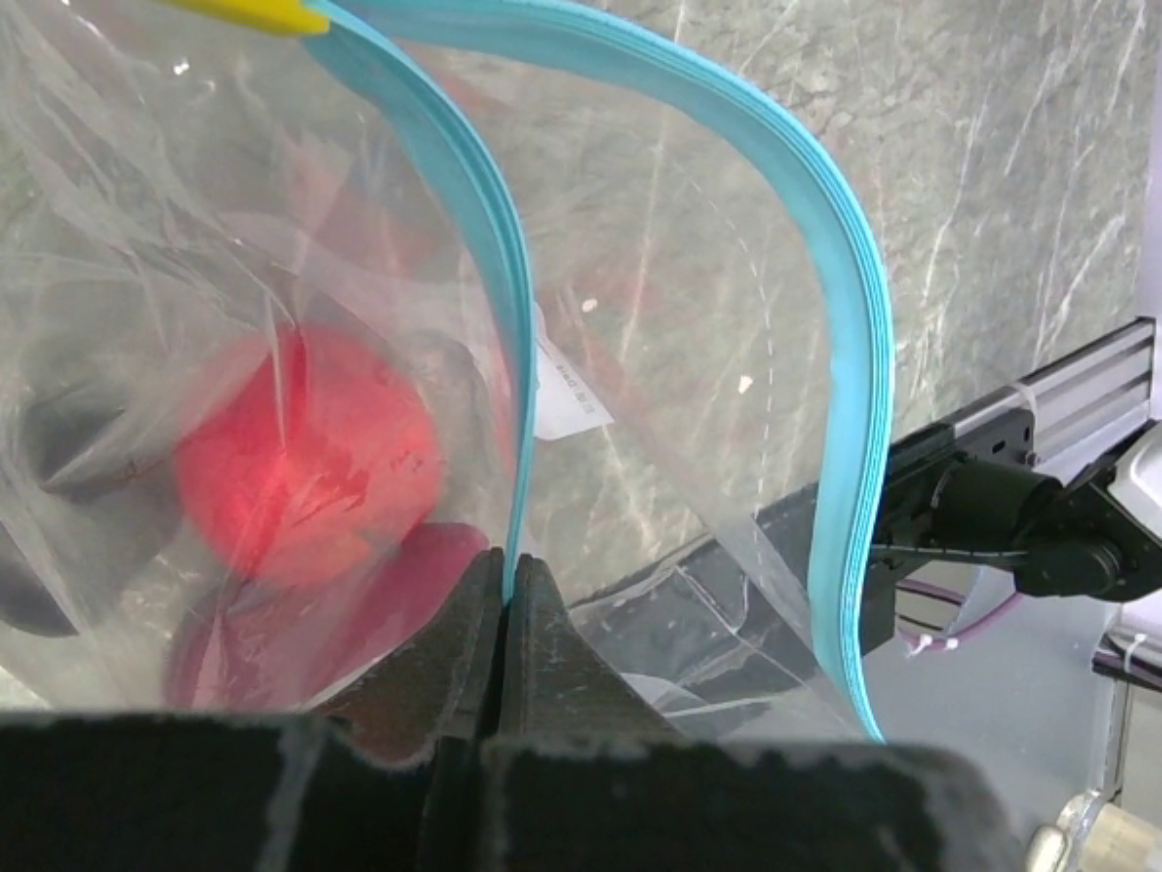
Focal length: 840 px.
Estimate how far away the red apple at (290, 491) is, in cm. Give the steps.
Real span ≈ 8.8 cm
Edge pixels: (223, 563), (400, 375)
Span in pixels = √((400 − 223)² + (563 − 375)²) = 258 px
Depth = focal length × real span / span in pixels = 840 × 8.8 / 258 = 28.7 cm
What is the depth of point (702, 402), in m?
0.414
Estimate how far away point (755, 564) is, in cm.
46.2
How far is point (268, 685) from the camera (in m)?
0.281
